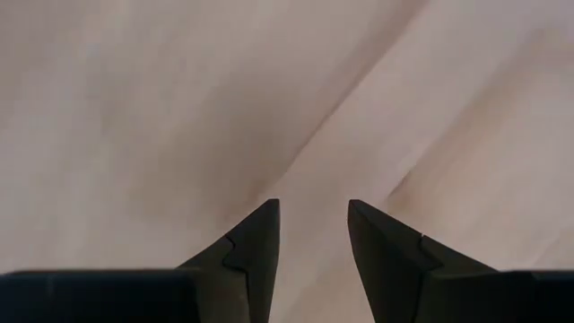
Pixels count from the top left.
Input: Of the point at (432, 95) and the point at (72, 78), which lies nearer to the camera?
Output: point at (72, 78)
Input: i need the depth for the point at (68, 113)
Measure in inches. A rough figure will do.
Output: 4
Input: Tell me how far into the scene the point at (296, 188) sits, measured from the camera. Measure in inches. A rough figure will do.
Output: 5
